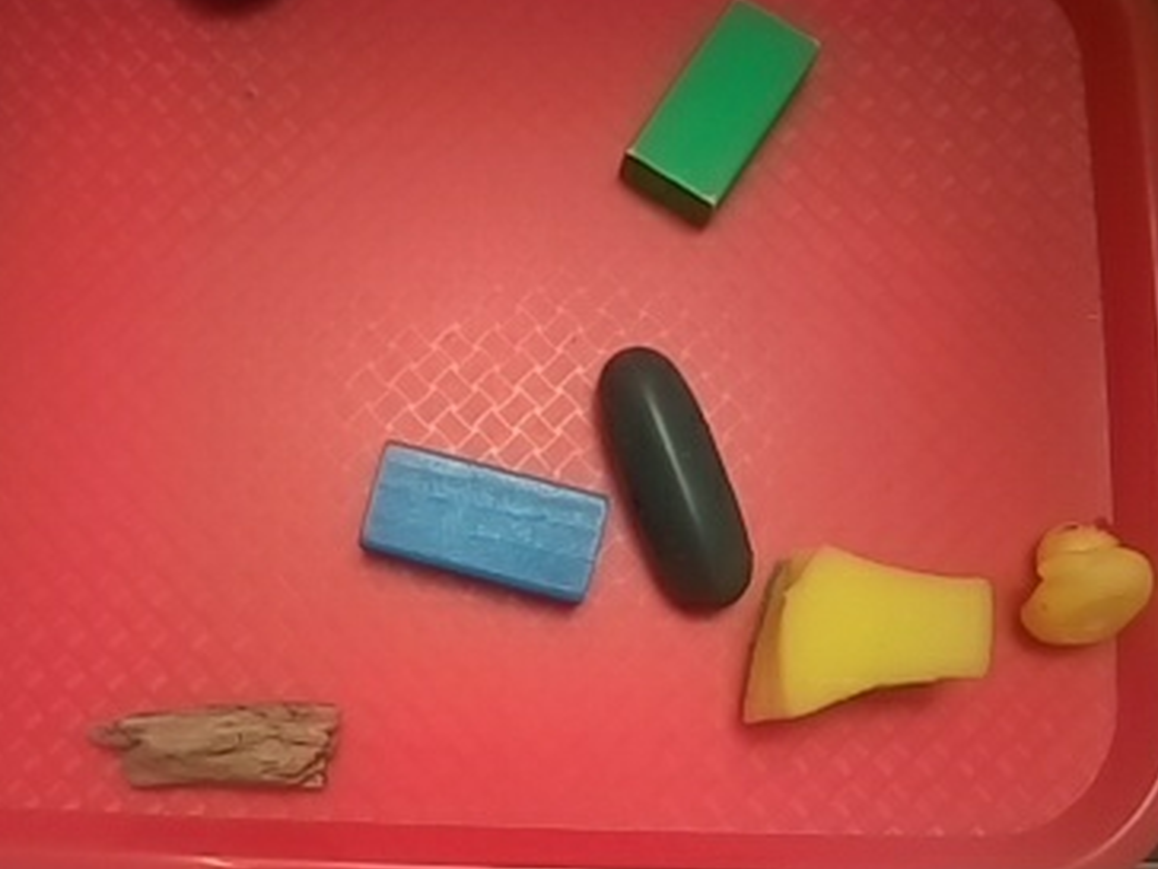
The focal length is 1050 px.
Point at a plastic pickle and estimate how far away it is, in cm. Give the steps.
Pixel: (672, 475)
Edges: (622, 350), (722, 608)
Apparent size = sqrt((722 - 622)^2 + (608 - 350)^2) = 277 px
Physical size ≈ 7.4 cm
Depth = focal length * physical size / apparent size = 1050 * 7.4 / 277 = 28.1 cm
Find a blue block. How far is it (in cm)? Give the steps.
Pixel: (488, 520)
Edges: (373, 494), (598, 554)
Apparent size = sqrt((598 - 373)^2 + (554 - 494)^2) = 233 px
Physical size ≈ 6.3 cm
Depth = focal length * physical size / apparent size = 1050 * 6.3 / 233 = 28.4 cm
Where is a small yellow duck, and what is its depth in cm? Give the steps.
Pixel: (1083, 587)
Edges: (1074, 646), (1105, 529)
Apparent size = sqrt((1105 - 1074)^2 + (646 - 529)^2) = 121 px
Physical size ≈ 3.3 cm
Depth = focal length * physical size / apparent size = 1050 * 3.3 / 121 = 28.6 cm
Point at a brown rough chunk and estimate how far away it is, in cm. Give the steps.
Pixel: (224, 746)
Edges: (100, 746), (335, 746)
Apparent size = 335 - 100 = 235 px
Physical size ≈ 6.6 cm
Depth = focal length * physical size / apparent size = 1050 * 6.6 / 235 = 29.5 cm
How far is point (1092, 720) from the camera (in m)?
0.291
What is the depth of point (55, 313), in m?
0.300
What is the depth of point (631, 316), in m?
0.301
